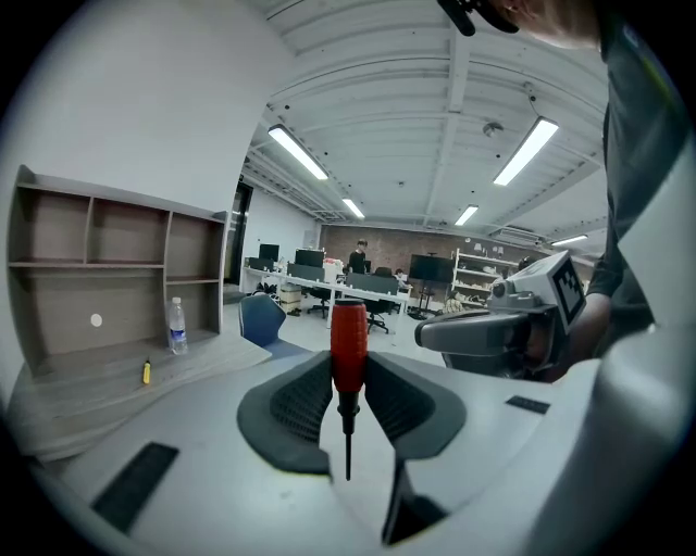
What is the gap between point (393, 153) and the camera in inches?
81.59

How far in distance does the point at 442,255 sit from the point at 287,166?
455.4cm

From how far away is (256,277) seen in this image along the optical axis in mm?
3818

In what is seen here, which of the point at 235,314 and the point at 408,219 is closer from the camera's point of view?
the point at 235,314

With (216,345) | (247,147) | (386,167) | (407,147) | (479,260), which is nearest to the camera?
(216,345)

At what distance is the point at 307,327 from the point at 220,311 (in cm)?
211.3

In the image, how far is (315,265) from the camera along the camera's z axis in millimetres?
2880

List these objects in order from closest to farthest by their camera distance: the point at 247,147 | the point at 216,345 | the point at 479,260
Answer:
the point at 216,345
the point at 247,147
the point at 479,260

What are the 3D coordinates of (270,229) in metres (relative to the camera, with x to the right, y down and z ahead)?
(-2.079, -1.234, 4.079)

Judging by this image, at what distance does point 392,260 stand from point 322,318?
9.292ft

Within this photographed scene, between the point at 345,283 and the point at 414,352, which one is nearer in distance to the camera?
the point at 414,352

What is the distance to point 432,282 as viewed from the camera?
15.136 ft

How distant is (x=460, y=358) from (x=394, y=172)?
3.186 meters

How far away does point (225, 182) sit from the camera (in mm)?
673

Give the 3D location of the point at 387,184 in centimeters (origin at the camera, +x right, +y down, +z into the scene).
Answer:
(81.4, -186.7, 303.5)

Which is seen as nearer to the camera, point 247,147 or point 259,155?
point 247,147

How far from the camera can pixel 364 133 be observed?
1740 millimetres

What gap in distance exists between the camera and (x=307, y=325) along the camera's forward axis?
2.759 m

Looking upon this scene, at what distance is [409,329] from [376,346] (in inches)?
48.45

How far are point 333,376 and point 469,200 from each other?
421.4cm

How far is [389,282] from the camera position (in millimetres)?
2409

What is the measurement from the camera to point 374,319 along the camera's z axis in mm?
3192

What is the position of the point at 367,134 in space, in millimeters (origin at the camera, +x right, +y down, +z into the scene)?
(254, -1864, 1751)
